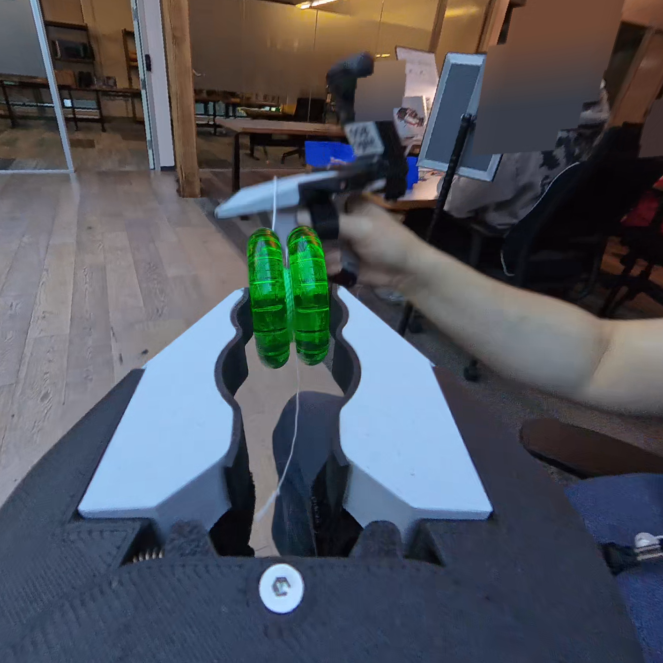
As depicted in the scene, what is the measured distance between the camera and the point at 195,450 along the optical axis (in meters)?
0.071

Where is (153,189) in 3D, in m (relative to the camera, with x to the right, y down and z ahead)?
(-1.869, -1.478, 3.732)

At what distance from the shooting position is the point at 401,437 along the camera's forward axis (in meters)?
0.078

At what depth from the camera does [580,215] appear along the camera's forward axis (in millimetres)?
1438

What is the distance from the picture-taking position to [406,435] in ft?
0.257

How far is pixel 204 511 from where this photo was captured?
0.068 m

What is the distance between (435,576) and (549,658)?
14 mm

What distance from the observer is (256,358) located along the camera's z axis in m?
1.605

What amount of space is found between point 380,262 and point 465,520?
302 mm

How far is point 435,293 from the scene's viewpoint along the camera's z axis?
375mm

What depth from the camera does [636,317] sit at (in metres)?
2.501

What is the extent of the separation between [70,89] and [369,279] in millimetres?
5735

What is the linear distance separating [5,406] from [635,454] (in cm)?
165.8

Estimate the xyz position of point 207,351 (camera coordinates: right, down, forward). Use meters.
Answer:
(-0.033, 0.005, 0.097)

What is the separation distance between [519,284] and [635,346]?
3.952 feet

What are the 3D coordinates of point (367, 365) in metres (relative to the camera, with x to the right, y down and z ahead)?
(0.008, 0.009, 0.097)

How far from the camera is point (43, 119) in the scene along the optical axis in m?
4.320
